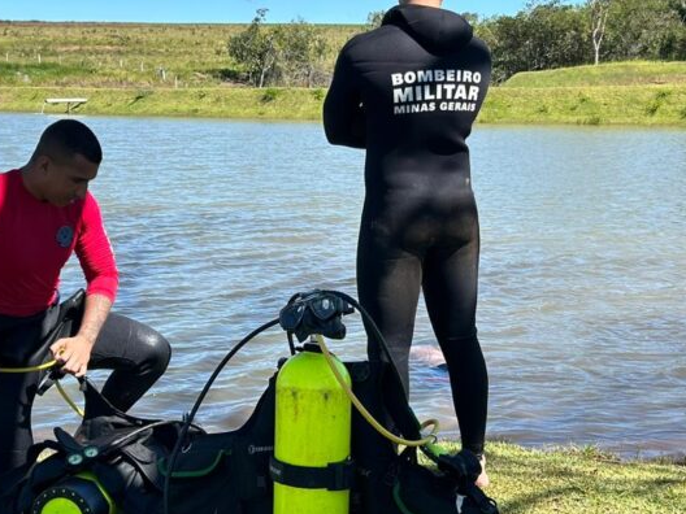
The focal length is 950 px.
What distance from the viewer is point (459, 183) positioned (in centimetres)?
379

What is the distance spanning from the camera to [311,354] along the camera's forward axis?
2.98 meters

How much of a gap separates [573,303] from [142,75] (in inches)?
2740

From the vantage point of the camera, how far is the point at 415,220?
3696mm

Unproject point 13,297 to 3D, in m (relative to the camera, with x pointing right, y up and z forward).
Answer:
(-1.32, -0.16, 3.73)

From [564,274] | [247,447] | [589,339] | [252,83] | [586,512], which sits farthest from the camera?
[252,83]

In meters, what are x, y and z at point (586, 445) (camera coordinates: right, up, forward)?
(1.34, -1.04, 5.39)

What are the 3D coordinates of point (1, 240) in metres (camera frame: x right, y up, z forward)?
(-1.32, 0.06, 3.61)

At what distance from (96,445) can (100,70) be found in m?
77.5

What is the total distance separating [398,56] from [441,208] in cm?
61

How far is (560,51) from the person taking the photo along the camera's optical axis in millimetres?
73264

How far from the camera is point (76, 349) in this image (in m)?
3.78

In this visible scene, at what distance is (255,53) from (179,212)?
2392 inches

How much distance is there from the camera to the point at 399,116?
3682mm

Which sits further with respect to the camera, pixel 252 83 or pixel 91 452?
pixel 252 83

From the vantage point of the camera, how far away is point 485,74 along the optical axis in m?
3.88

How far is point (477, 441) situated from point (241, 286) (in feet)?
18.5

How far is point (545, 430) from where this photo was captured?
5.78m

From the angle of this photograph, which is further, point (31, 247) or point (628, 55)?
point (628, 55)

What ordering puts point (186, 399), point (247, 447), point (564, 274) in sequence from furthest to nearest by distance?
point (564, 274), point (186, 399), point (247, 447)

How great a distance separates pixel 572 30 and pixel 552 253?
64.2 meters

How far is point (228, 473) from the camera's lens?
11.2 ft

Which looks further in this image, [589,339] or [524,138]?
[524,138]
